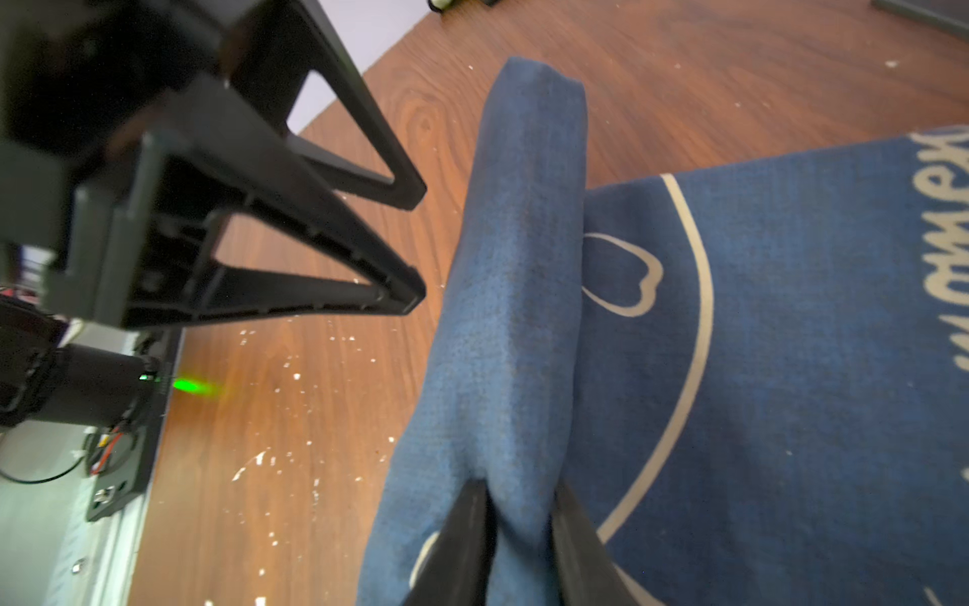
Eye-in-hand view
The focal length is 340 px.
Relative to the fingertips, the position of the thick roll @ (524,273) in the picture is higher.
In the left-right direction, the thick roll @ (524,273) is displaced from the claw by 11 millimetres right.
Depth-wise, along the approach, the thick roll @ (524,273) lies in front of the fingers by 38 millimetres.
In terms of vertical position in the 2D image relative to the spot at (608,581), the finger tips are further up.
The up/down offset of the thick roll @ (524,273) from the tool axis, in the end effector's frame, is 47 millimetres up.
